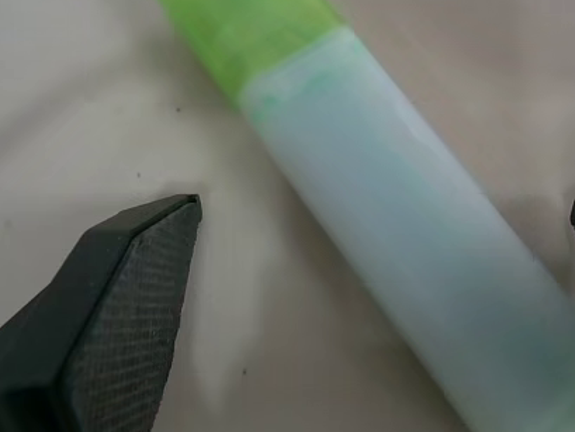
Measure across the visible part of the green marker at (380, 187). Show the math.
Physical size ≈ 2.5 cm
Endpoints: (324, 229), (442, 143)
Size in pixels = √((442 - 324)² + (229 - 143)²) = 146 px
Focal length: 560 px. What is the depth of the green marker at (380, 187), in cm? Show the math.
Depth = focal length × physical size / size in pixels = 560 × 2.5 / 146 = 9.6 cm
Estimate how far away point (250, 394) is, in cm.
9.3
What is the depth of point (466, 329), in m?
0.086
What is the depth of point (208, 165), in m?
0.107
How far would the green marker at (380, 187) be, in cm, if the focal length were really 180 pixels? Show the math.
Depth = focal length × physical size / size in pixels = 180 × 2.5 / 146 = 3.1 cm
